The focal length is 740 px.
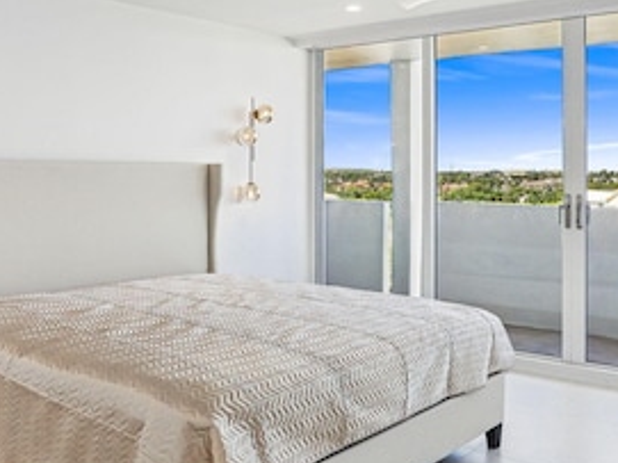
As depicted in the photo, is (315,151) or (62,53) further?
(315,151)

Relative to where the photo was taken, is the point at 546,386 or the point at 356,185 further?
the point at 356,185

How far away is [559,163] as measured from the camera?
4.92 metres

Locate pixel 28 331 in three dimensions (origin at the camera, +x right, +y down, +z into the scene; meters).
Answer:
(-1.11, 0.39, 3.00)

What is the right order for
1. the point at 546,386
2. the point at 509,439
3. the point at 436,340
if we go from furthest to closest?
the point at 546,386, the point at 509,439, the point at 436,340

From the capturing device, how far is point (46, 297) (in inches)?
147

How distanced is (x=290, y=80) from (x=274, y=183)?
34.0 inches

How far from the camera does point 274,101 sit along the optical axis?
5874mm

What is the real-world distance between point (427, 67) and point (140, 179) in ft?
7.49

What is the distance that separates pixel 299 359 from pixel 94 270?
2139mm

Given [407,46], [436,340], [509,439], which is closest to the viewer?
[436,340]

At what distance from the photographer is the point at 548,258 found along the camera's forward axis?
199 inches

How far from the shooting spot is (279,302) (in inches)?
146

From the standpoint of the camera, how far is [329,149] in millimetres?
6202

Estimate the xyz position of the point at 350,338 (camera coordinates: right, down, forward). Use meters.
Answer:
(0.17, 0.42, 3.02)

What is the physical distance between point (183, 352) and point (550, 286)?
10.2 ft

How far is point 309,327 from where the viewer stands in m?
3.17

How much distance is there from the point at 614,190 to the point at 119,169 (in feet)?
10.3

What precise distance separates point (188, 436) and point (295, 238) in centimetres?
402

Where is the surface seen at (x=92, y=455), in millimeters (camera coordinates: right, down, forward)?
(-688, 705, 2434)

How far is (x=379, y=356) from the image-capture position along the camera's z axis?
2.91 metres

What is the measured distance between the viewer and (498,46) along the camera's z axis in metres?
5.16
